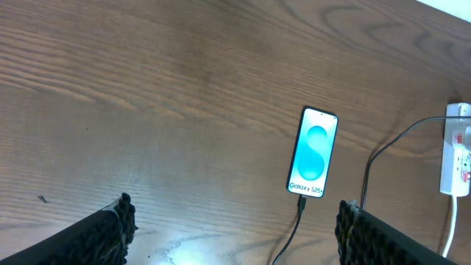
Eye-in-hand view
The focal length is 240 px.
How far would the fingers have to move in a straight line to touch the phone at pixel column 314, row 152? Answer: roughly 14.8 in
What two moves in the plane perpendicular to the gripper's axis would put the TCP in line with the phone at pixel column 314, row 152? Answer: right by 5.6 in, down by 6.1 in
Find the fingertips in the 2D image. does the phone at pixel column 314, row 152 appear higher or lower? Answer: higher
